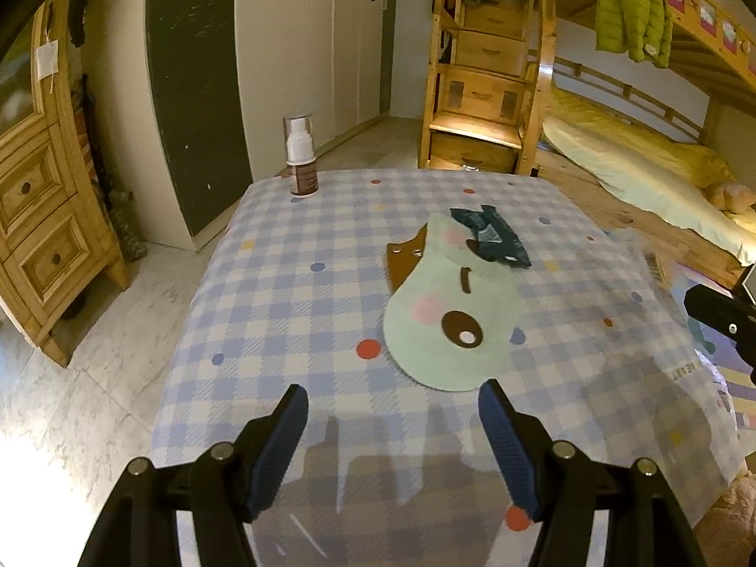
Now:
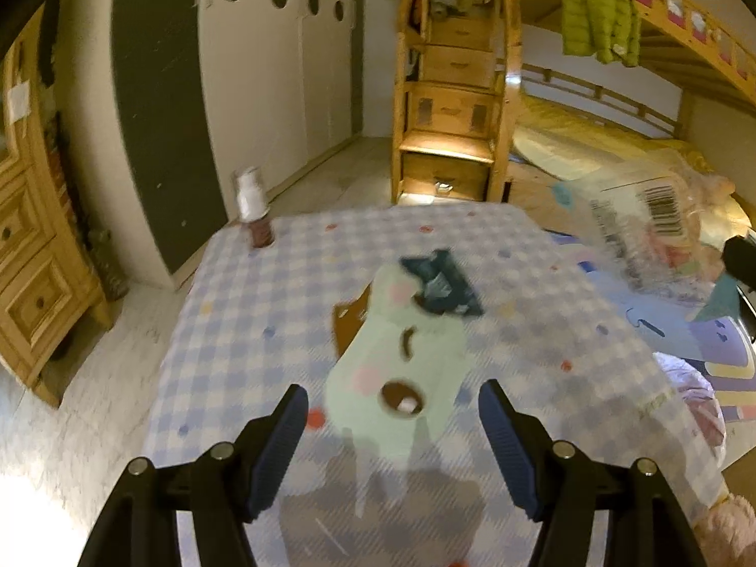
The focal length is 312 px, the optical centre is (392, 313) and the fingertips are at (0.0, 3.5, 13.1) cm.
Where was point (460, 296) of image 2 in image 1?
[510, 246]
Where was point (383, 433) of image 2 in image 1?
[443, 362]
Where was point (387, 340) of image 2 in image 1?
[446, 274]
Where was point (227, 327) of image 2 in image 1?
[270, 261]
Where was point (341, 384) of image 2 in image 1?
[401, 310]
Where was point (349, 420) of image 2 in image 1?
[408, 348]
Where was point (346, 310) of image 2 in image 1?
[400, 248]
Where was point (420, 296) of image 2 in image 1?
[474, 240]
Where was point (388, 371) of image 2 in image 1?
[449, 302]
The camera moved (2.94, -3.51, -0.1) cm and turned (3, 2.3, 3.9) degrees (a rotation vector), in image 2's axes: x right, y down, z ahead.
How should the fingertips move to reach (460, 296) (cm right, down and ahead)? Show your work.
In image 1: (510, 246)
Lens distortion: too large to triangulate
Depth by eye ~ 25.1 cm
Right of the camera = (x - centre x) * depth / focal length = (460 - 392) * 25.1 / 312 = 5.5 cm
Down from the camera = (y - centre y) * depth / focal length = (296 - 313) * 25.1 / 312 = -1.4 cm
Offset = (right, down, depth) - fingertips = (5.5, -1.4, 25.1) - (0.0, 3.5, 13.1) = (5.5, -4.9, 12.0) cm
Between the fingers? no
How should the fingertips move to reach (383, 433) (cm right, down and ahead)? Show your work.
In image 1: (443, 362)
Lens distortion: too large to triangulate
Depth by eye ~ 17.5 cm
Right of the camera ~ -0.5 cm
Down from the camera ~ 7.1 cm
Offset = (right, down, depth) - fingertips = (-0.5, 7.1, 17.5) - (0.0, 3.5, 13.1) = (-0.5, 3.6, 4.4) cm
Between the fingers? no
